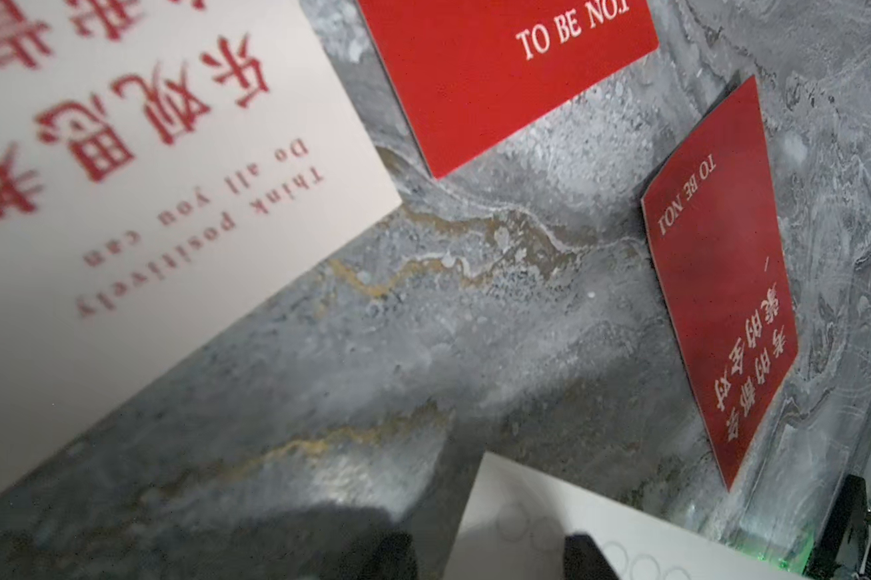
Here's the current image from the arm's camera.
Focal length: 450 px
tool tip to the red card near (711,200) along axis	4.1 inches
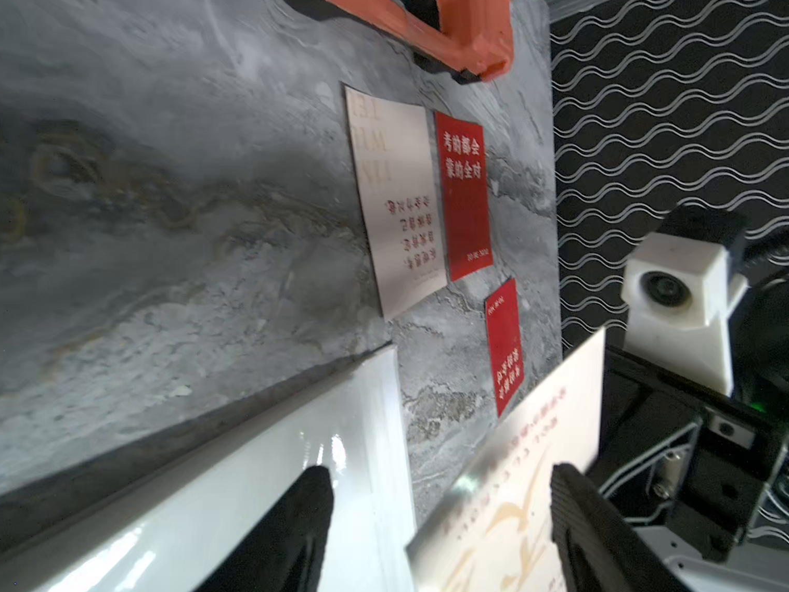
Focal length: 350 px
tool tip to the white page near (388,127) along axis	8.3 inches
